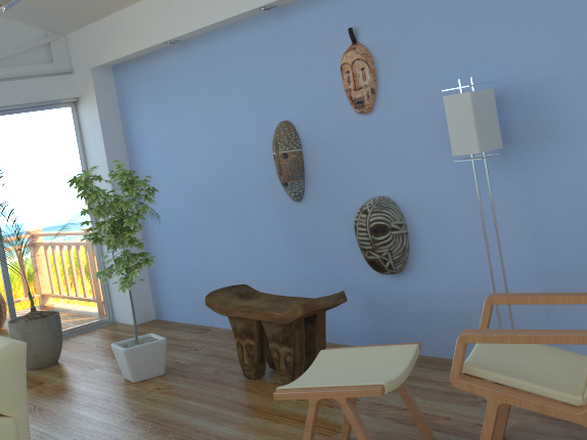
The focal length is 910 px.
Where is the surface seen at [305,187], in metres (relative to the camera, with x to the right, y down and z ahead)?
(0.08, -0.21, 5.89)

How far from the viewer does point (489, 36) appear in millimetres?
4500

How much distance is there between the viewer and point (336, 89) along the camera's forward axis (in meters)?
5.46

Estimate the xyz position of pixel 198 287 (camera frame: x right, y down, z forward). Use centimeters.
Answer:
(-75, 52, 718)

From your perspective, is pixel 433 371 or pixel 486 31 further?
pixel 433 371

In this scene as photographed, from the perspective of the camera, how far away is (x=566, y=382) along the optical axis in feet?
11.2

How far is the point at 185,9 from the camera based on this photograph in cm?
622

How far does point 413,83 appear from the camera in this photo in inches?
195

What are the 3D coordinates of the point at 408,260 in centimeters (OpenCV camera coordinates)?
(66, 23, 527)

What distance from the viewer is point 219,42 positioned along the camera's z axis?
20.8 feet

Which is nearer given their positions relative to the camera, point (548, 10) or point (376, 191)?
point (548, 10)

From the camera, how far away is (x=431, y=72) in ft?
15.9

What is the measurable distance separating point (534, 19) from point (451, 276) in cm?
149

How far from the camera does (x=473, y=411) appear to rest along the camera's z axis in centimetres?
426

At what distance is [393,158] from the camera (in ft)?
17.1

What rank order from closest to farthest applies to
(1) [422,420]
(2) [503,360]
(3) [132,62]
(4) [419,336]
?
(2) [503,360] < (1) [422,420] < (4) [419,336] < (3) [132,62]

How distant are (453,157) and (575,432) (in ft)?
5.28

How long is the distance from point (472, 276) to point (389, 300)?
703mm

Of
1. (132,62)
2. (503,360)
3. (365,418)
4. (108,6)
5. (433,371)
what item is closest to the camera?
(503,360)

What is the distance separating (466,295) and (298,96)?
1.69 m

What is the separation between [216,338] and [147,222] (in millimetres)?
1423

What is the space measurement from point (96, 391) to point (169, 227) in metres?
1.92

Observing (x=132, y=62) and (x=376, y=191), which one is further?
(x=132, y=62)
